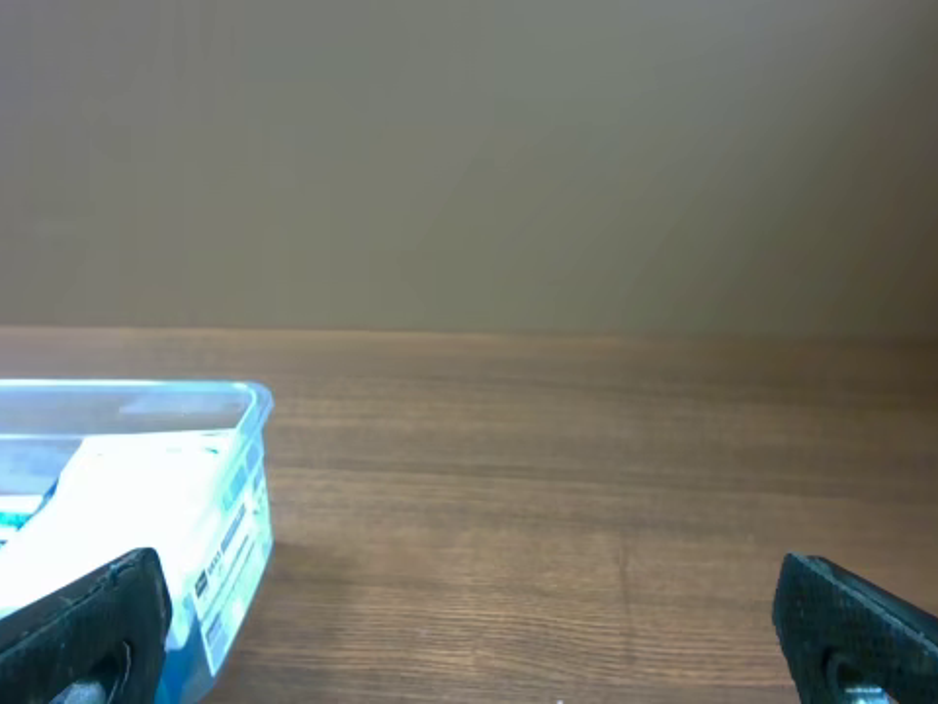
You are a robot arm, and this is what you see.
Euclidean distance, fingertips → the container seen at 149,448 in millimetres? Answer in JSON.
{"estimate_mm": 275}
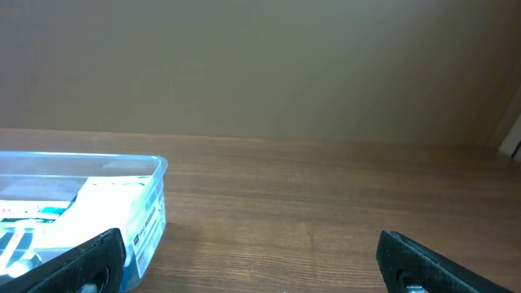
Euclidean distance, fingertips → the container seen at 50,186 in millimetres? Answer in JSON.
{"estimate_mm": 356}
